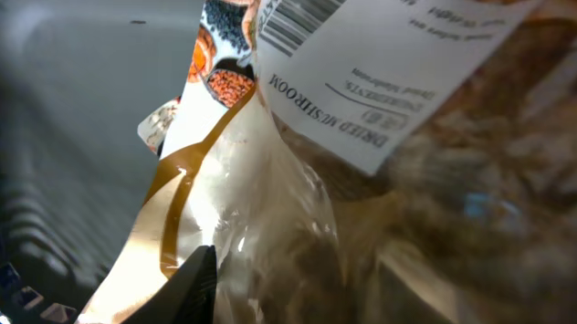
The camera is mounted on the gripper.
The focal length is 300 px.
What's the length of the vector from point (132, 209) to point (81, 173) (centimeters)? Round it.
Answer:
Approximately 5 cm.
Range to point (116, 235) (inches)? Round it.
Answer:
Somewhere near 9 in.
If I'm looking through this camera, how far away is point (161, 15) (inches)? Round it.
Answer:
Estimated at 7 in.
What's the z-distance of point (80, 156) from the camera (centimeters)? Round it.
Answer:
21 cm from the camera.
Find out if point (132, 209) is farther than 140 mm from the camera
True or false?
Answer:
true
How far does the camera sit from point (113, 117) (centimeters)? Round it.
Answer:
20 cm from the camera.
